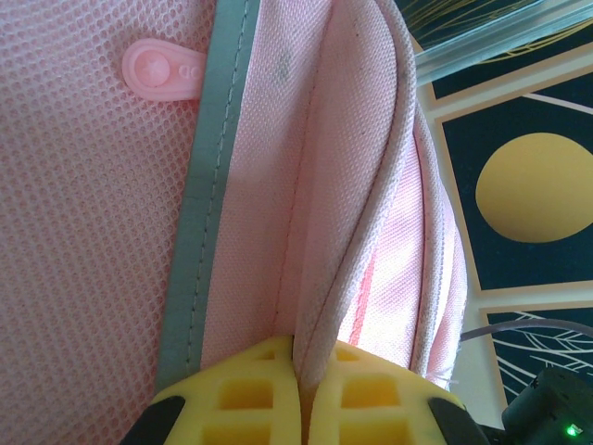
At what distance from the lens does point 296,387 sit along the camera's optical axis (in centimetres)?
6.8

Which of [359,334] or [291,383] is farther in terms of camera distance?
[359,334]

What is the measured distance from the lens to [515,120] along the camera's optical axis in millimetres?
599

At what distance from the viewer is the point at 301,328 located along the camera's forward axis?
0.255 feet

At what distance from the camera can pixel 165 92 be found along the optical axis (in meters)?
0.085

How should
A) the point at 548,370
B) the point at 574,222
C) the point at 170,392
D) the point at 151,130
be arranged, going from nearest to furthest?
the point at 170,392, the point at 151,130, the point at 548,370, the point at 574,222

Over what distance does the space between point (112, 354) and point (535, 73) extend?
70.6 centimetres

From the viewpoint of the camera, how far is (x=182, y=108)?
0.087 meters

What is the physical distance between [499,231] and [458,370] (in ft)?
0.883

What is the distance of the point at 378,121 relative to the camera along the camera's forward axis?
8.0 cm

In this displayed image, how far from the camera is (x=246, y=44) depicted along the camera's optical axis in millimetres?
89

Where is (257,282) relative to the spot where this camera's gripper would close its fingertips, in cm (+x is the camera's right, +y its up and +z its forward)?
(-1.1, 1.9, 0.0)

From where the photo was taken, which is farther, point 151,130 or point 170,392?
point 151,130

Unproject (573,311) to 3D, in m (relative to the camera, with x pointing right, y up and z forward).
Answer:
(0.445, -0.140, 0.580)

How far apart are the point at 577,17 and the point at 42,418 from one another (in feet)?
2.449

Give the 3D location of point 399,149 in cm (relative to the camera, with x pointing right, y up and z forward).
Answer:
(2.3, 1.6, 8.0)

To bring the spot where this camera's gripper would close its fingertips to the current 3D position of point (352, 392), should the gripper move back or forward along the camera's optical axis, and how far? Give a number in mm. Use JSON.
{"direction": "back", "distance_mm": 23}

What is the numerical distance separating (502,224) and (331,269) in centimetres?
64.8

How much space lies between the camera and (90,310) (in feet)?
0.268

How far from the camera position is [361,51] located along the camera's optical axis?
83mm

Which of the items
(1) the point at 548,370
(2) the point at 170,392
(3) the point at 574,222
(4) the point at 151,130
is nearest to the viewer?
(2) the point at 170,392

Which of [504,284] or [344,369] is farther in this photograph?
[504,284]

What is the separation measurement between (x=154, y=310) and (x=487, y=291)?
677 millimetres

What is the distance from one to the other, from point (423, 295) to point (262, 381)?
0.204 feet

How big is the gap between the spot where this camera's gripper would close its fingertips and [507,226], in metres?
0.637

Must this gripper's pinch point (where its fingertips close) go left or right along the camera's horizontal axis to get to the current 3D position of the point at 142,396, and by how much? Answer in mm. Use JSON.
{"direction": "left", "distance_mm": 37}

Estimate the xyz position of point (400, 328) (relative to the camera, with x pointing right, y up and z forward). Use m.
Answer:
(0.032, -0.031, 0.111)
